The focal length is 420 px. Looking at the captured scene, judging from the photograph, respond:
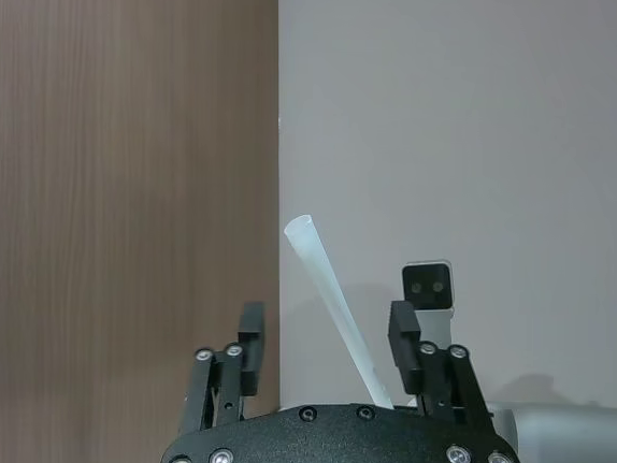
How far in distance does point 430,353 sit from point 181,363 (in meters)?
0.516

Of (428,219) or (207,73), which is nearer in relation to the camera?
(207,73)

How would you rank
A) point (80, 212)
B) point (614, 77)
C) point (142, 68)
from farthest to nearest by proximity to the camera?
point (614, 77) → point (142, 68) → point (80, 212)

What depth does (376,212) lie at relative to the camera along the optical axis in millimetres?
783

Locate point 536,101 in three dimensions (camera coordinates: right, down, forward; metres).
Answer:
(0.365, -0.208, 0.667)

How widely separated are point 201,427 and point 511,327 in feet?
2.193

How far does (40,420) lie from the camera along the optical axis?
0.406 metres

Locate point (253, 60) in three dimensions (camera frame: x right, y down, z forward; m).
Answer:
(-0.101, -0.312, 0.771)

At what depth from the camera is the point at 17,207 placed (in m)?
0.384

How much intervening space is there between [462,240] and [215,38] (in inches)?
20.60

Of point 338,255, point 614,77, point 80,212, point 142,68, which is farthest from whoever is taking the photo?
point 338,255

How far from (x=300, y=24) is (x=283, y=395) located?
75.9 cm

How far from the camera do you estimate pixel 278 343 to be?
87.3 cm

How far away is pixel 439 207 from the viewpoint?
2.411 ft

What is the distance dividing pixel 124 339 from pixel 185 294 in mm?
118

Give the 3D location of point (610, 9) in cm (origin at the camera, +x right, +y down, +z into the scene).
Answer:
(45.2, -33.3, 62.3)

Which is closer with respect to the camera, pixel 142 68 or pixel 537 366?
pixel 142 68

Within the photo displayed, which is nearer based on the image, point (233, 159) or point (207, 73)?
point (207, 73)

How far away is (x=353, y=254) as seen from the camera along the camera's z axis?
80.4cm

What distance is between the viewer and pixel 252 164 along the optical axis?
2.528 feet

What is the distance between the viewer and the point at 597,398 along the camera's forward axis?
0.632 metres

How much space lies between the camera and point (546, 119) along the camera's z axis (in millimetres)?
661

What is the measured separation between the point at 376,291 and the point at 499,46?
1.534ft
